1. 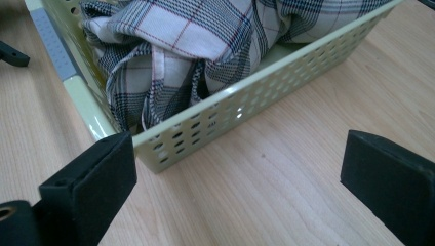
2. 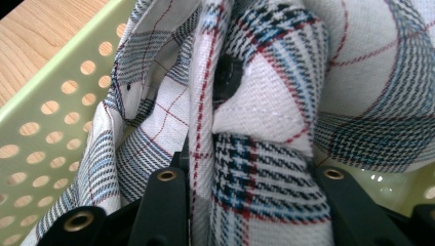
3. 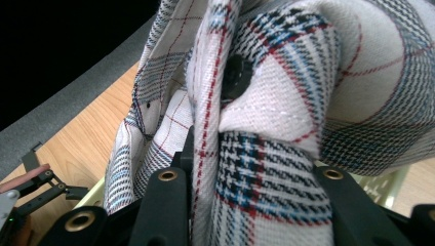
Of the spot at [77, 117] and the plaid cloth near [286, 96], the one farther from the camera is the spot at [77, 117].
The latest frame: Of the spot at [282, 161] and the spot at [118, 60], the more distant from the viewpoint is the spot at [118, 60].
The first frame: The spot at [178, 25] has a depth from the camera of 13.9 centimetres.
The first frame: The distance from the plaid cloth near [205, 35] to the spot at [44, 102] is 19.5 centimetres.
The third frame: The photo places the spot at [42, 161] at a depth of 35.7 centimetres.
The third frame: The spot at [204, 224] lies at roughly 6.9 centimetres from the camera.
